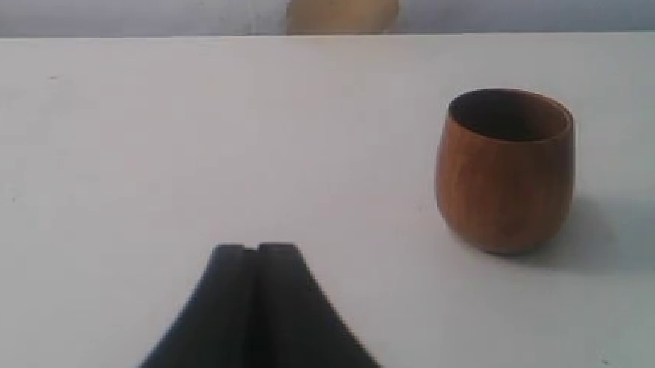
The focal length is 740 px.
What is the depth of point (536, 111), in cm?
42.0
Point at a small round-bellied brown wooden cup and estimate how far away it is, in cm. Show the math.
Position in the image: (505, 158)
Edge pixels: (505, 90), (505, 253)
Apparent size = 253 - 90 = 163 px
Physical size ≈ 9.1 cm
Depth = focal length × physical size / apparent size = 740 × 9.1 / 163 = 41.3 cm
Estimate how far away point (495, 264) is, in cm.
41.1
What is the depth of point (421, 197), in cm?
46.5
